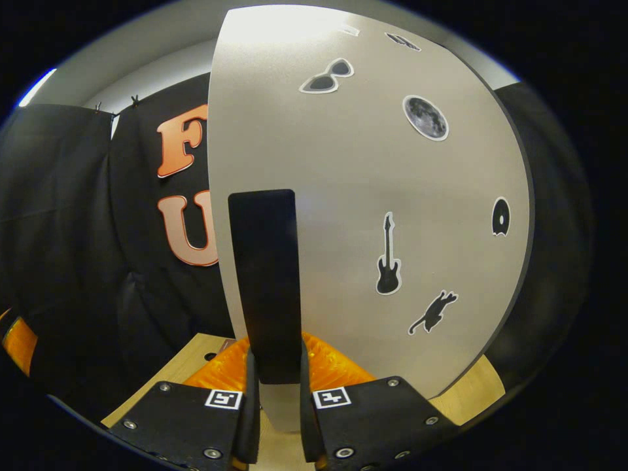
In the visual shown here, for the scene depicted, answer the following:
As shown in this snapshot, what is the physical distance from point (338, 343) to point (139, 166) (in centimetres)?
111.2

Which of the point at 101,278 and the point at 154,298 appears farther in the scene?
the point at 154,298

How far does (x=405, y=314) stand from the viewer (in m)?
0.184

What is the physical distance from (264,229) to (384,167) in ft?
0.386

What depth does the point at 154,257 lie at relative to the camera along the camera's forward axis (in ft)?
2.413

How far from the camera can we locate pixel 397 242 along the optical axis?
0.169 m

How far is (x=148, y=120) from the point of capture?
2.197 feet

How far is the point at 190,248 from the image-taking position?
2.353ft

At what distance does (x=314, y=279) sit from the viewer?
166 mm

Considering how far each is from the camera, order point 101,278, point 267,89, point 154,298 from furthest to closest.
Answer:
point 154,298 > point 101,278 > point 267,89

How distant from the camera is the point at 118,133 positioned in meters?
0.651

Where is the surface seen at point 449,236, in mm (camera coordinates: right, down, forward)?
(133, 0, 173)

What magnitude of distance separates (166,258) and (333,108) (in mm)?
911

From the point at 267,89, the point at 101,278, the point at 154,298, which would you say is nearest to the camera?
the point at 267,89

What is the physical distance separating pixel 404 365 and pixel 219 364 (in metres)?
0.228

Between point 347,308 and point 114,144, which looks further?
point 114,144

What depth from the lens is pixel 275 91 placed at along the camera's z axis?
137 millimetres

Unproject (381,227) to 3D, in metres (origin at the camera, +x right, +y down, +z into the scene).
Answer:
(0.056, -0.008, 0.165)

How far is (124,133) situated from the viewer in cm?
66.1

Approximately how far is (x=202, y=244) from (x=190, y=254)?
8.8 centimetres

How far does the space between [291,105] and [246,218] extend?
12.2 centimetres

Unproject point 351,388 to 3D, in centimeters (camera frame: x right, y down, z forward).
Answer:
(2.0, 7.2, 6.5)
